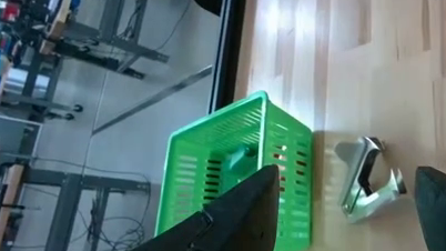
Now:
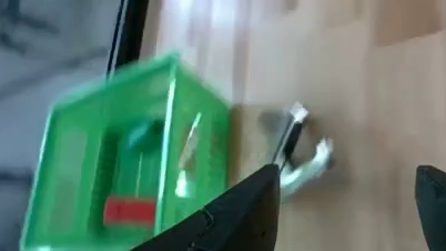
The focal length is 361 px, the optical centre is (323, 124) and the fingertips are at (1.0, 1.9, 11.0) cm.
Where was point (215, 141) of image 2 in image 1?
[301, 164]
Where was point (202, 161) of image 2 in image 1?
[290, 182]
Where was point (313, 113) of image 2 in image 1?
[386, 141]
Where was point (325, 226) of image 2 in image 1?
[399, 248]
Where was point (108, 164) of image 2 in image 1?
[213, 182]
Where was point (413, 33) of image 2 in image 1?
out of view
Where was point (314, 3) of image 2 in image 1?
[384, 37]
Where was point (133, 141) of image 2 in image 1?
[233, 163]
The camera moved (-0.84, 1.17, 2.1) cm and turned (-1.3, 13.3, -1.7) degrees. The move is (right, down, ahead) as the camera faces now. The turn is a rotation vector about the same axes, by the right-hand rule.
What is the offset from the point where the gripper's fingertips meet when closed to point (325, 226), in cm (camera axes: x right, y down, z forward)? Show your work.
In image 1: (399, 248)
Lens distortion: small
Corrected for the turn = (399, 248) rotated by (1.3, -13.3, 1.7) degrees = (310, 237)
Shift in x = 310 - 325 = -15 px
Pixels from centre = 310 - 323 = -13 px
Depth = (focal length × move right - pixels from centre × move ahead) / shift = (361 × (-0.84) - (-13) × 2.1) / (-15) = (-303.24 - (-27.3)) / (-15) = -275.94 / (-15) = 18.4 cm
Right of the camera = (x - centre x) × depth / focal length = (325 - 323) × 18.4 / 361 = 0.1 cm
Down from the camera = (y - centre y) × depth / focal length = (226 - 124) × 18.4 / 361 = 5.2 cm
From the fingertips = (right, down, depth) - fingertips = (0.1, 5.2, 18.4) - (1.0, 1.9, 11.0) = (-0.9, 3.3, 7.4) cm
If I closed now, would that point be between the fingertips? no
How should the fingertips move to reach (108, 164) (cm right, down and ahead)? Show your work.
In image 1: (213, 182)
Lens distortion: small, but the shift is too small to rely on once the turn is undone
Depth ≈ 29.5 cm
Right of the camera ≈ -17.8 cm
Down from the camera ≈ 3.4 cm
From the fingertips = (right, down, depth) - fingertips = (-17.8, 3.4, 29.5) - (1.0, 1.9, 11.0) = (-18.8, 1.5, 18.5) cm
If I closed now, would that point be between the fingertips? no
